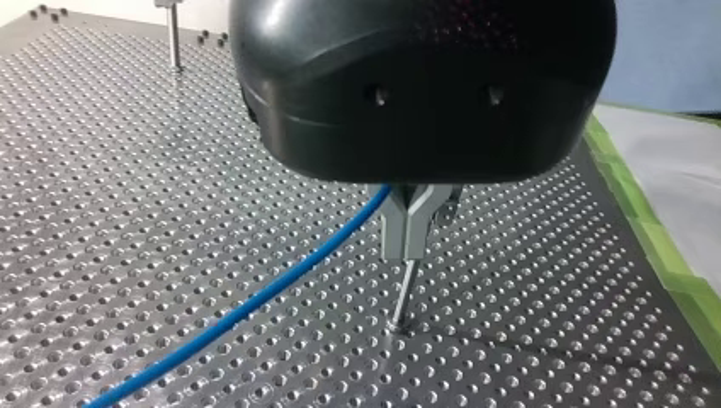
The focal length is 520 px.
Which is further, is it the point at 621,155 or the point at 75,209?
the point at 621,155

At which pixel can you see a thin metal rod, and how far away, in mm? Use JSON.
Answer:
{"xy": [405, 294], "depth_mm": 367}

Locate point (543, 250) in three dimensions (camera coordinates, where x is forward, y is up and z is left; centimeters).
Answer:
(49.2, -2.9, -16.8)

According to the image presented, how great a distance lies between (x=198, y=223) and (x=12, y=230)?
0.455ft

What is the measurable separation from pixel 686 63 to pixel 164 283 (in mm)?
920

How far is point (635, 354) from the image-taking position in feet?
1.32

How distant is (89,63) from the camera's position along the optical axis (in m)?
0.66

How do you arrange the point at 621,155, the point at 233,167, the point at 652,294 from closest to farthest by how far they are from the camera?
the point at 652,294 → the point at 233,167 → the point at 621,155

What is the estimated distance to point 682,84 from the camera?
2.939 ft

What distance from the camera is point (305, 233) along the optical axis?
0.46m

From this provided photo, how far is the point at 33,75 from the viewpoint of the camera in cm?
61.2

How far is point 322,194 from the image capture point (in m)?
0.51

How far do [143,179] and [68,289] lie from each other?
147 millimetres

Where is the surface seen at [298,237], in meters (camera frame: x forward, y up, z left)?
(0.452, -0.015, 0.059)

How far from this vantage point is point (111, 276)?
0.39 meters

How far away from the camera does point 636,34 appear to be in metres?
0.90

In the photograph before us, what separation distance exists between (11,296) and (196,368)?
0.14 meters

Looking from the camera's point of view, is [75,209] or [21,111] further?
[21,111]
